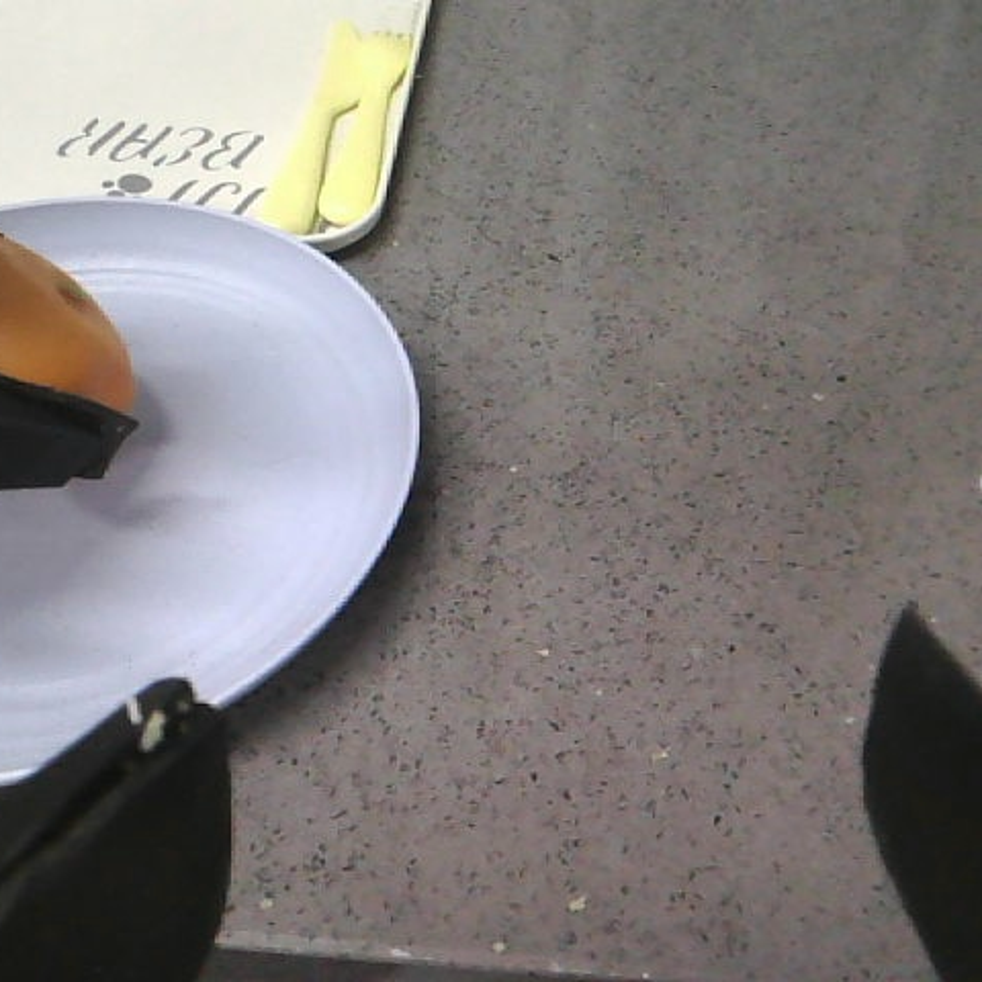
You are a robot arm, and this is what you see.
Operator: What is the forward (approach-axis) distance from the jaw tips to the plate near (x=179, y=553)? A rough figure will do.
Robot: About 19 centimetres.
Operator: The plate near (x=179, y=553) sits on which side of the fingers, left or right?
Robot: Left.
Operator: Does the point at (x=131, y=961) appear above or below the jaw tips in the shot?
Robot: Below.
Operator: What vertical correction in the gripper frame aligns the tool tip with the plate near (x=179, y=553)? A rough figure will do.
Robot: 7 centimetres down.
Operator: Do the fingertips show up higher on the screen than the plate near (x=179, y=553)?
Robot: No.
